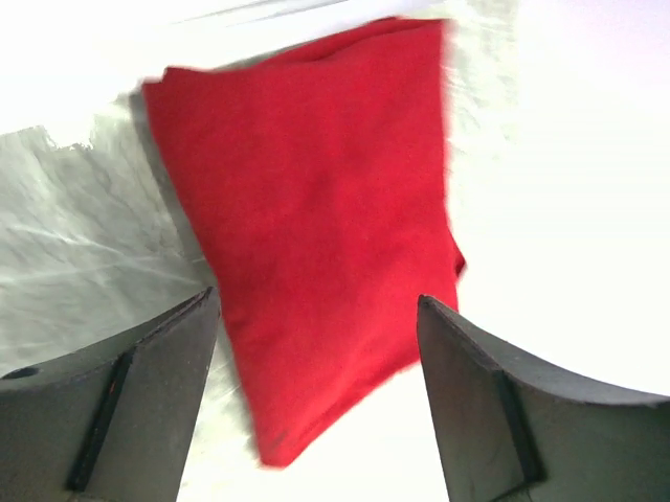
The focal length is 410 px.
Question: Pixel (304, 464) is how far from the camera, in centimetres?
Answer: 33.9

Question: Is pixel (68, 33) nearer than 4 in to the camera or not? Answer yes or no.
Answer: no

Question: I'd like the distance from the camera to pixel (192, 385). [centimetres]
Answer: 12.2

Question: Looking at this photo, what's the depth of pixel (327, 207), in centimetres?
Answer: 24.7

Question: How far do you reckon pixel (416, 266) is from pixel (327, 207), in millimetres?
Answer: 108

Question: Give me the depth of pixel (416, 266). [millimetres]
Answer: 322

